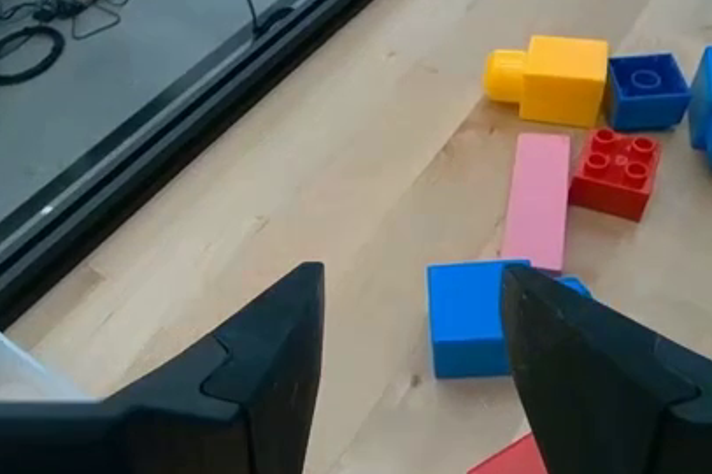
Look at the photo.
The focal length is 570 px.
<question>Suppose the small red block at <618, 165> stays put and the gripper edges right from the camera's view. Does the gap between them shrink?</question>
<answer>yes</answer>
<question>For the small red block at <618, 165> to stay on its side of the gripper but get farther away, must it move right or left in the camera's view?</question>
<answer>right</answer>
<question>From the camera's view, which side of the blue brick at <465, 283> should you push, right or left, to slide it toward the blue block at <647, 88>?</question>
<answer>left</answer>
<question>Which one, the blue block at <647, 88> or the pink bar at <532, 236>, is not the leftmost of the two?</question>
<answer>the blue block</answer>
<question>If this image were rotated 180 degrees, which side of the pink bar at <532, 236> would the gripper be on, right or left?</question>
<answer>right</answer>
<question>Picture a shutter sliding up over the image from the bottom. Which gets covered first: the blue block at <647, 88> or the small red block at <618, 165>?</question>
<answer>the small red block</answer>
